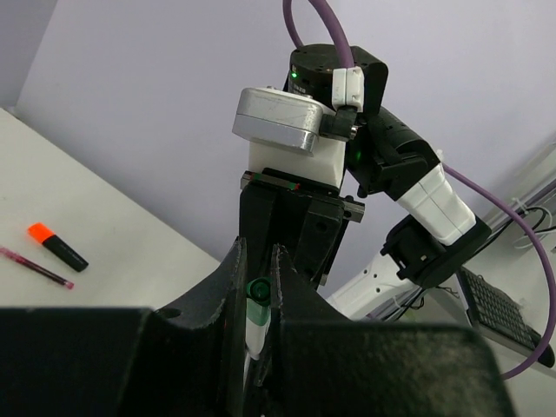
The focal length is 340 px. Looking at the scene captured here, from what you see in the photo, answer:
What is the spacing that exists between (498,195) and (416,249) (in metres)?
0.429

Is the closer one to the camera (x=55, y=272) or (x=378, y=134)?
(x=378, y=134)

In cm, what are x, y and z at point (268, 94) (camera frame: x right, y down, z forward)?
(-0.4, -5.6, 16.3)

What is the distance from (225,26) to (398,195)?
1.772 feet

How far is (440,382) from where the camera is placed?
0.029m

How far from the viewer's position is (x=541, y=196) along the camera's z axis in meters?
0.704

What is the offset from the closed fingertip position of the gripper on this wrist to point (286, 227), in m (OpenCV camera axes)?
(0.012, -0.007, 0.074)

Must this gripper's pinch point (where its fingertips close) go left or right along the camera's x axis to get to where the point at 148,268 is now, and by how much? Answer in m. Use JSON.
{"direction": "left", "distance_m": 0.244}

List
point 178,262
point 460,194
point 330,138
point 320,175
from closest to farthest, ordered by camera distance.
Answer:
1. point 330,138
2. point 320,175
3. point 178,262
4. point 460,194

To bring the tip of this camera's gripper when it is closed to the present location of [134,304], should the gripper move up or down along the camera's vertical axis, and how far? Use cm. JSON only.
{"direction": "down", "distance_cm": 14.3}

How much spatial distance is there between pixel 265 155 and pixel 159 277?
1.735 ft

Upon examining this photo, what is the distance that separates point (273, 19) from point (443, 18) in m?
0.328

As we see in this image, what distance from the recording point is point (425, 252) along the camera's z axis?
0.481 m

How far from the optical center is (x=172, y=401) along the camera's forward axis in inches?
1.54

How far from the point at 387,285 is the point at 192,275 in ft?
1.347

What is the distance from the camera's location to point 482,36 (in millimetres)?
654

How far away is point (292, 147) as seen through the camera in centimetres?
16.9

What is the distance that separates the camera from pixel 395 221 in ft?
2.619

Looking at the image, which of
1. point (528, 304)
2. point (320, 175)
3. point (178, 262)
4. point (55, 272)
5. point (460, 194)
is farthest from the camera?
point (528, 304)

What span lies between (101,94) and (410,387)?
2.805ft

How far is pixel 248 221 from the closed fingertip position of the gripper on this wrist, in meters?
0.064

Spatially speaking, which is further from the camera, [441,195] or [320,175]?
[441,195]

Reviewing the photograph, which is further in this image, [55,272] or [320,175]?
[55,272]

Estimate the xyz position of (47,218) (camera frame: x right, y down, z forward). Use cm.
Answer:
(-40.4, 1.4, 59.3)

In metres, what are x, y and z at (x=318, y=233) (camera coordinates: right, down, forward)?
(0.025, 0.013, 0.201)

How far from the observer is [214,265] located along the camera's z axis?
2.626 feet

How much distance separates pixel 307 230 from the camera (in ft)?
0.663
